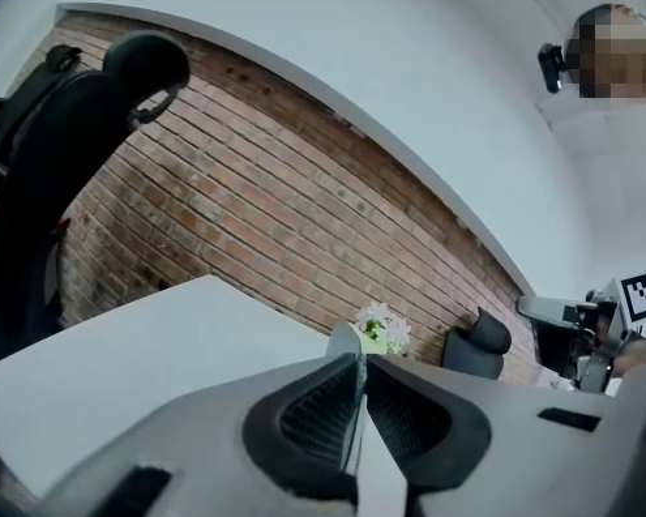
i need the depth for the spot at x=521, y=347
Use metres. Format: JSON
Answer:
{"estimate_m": 0.96}
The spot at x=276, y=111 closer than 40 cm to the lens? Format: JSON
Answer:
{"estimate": false}
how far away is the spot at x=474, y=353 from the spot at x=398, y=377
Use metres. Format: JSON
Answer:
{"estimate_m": 1.00}
